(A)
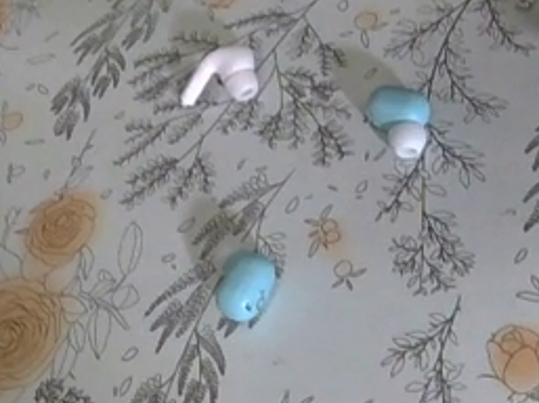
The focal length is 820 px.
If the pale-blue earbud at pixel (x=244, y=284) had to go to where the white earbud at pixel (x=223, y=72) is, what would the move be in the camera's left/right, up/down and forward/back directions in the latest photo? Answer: left by 0.8 centimeters; up by 6.8 centimeters; forward by 6.3 centimeters
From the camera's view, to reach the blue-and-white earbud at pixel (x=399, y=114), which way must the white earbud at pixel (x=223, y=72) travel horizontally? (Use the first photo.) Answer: right
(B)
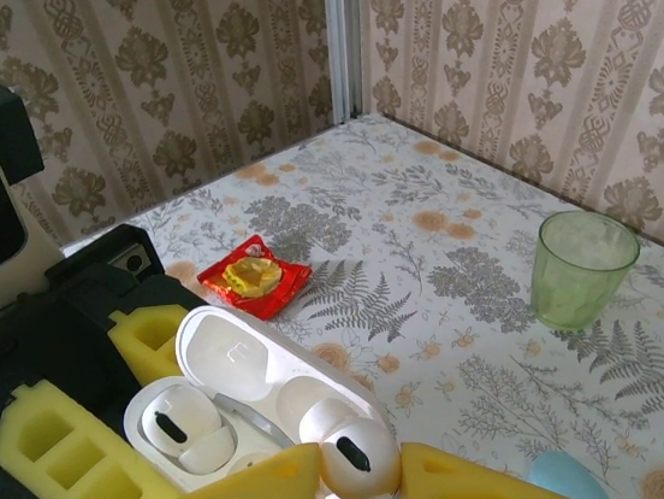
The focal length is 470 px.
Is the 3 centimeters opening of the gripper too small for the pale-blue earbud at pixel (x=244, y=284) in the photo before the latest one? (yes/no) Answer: no
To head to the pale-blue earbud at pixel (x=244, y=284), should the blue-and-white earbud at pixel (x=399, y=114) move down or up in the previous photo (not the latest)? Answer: down
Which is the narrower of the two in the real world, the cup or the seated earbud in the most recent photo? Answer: the seated earbud
